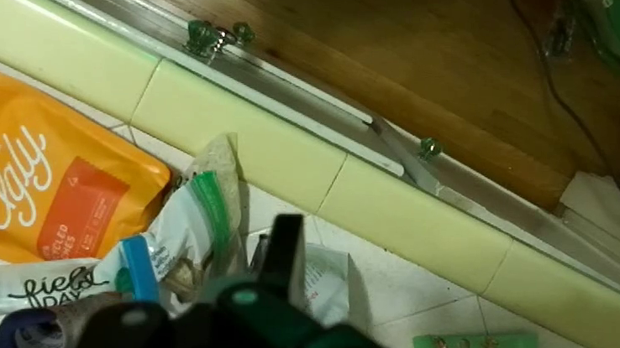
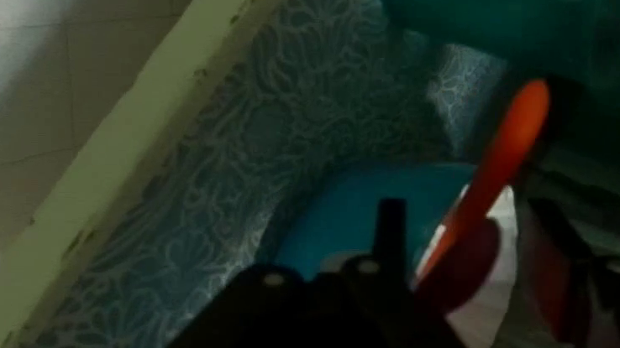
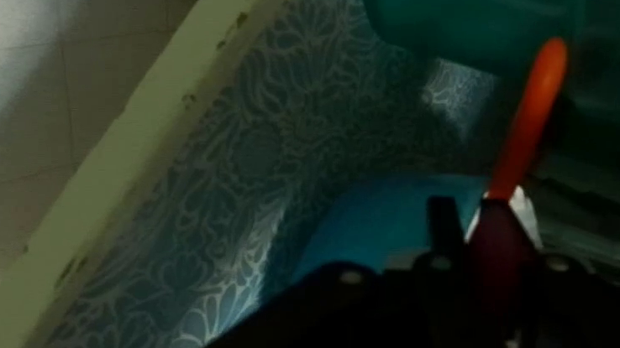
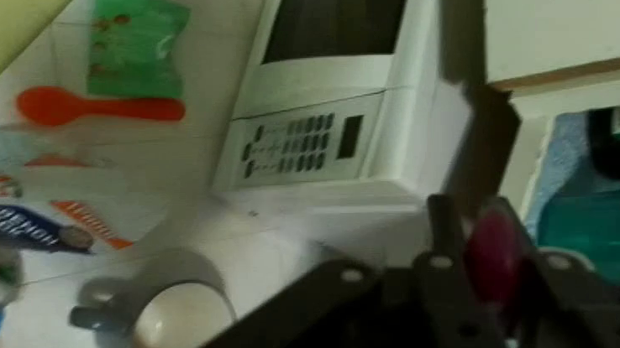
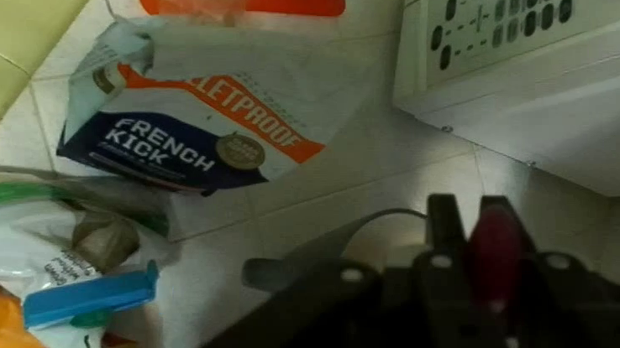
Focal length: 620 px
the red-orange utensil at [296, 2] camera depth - 17.3 inches
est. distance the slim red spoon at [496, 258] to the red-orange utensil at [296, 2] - 13.2 inches
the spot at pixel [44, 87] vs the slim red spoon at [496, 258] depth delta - 8.5 inches
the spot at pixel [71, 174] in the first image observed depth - 17.1 inches
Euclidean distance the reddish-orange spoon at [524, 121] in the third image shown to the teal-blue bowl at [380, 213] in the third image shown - 2.9 inches
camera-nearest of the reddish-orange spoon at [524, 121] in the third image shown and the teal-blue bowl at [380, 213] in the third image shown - the reddish-orange spoon
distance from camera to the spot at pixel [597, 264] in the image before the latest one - 14.1 inches
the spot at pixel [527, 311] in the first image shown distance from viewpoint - 19.9 inches
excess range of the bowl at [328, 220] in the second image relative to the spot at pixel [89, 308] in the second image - 1.6 inches
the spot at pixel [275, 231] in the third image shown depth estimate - 8.6 inches
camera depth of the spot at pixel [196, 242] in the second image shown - 7.4 inches
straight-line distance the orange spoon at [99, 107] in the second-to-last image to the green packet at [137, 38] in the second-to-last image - 2.9 inches
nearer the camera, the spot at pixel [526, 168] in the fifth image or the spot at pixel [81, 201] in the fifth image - the spot at pixel [81, 201] in the fifth image
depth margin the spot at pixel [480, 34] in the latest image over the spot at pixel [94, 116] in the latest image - 3.9 inches
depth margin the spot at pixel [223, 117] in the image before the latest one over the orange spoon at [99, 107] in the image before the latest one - 3.7 inches
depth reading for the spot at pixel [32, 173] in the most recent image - 13.6 inches
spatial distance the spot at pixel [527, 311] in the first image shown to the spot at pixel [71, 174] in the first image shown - 14.6 inches
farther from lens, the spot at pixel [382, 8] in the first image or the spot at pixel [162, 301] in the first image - the spot at pixel [382, 8] in the first image
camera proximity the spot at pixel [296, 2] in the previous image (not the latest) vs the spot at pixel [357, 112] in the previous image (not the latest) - the spot at pixel [357, 112] in the previous image (not the latest)
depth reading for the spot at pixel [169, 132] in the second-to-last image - 24.1 inches
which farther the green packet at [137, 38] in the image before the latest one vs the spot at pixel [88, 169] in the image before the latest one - the green packet at [137, 38] in the image before the latest one
